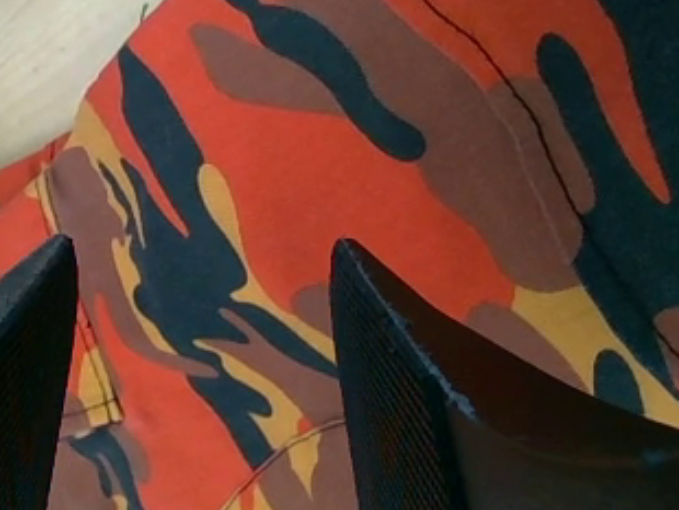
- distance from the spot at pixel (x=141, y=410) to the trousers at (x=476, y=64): 189 mm.
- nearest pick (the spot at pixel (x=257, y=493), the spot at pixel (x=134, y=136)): The spot at pixel (x=134, y=136).
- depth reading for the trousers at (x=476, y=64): 198 mm.
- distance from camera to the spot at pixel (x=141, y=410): 318 mm.
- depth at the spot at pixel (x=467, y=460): 72 mm.
